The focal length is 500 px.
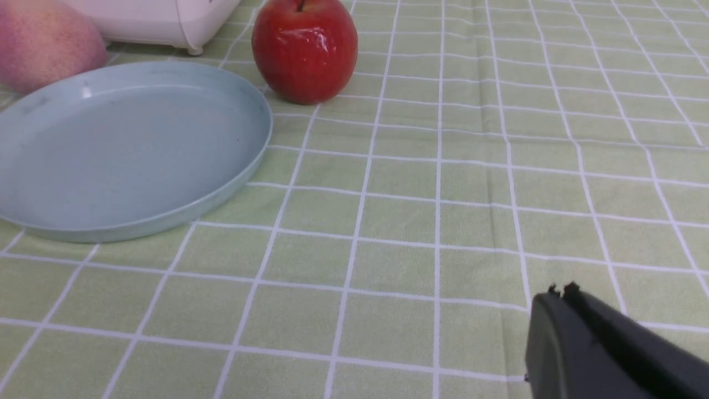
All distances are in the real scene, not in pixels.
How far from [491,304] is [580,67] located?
0.29m

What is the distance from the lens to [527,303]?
0.26 metres

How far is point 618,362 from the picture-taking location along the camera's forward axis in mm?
83

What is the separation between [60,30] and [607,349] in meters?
0.41

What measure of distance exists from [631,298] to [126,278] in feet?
0.87

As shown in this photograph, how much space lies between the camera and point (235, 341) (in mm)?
241

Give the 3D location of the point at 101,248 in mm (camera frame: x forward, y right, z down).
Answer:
(283, -148, 22)

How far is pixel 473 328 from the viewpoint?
24.7 centimetres

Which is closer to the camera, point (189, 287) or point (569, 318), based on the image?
point (569, 318)

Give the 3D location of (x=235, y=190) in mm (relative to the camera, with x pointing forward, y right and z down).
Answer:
(309, -79, -11)

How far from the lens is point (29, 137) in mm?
350

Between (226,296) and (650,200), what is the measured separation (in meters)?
0.26

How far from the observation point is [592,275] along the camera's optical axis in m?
0.27

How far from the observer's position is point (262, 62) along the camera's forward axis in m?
0.37

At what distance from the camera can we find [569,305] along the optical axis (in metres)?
0.10

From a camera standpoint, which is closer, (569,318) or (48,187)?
(569,318)

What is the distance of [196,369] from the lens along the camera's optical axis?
23.0 centimetres

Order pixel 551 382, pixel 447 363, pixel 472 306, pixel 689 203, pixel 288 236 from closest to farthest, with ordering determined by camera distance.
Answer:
pixel 551 382 < pixel 447 363 < pixel 472 306 < pixel 288 236 < pixel 689 203

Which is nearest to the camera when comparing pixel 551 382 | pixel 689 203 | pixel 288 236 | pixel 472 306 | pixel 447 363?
pixel 551 382

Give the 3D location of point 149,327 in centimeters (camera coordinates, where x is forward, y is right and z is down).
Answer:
(24.6, -10.5, 5.8)

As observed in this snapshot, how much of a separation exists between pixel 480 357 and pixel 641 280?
4.09 inches

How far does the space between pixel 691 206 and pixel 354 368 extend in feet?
0.77

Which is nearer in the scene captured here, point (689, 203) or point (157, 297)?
point (157, 297)
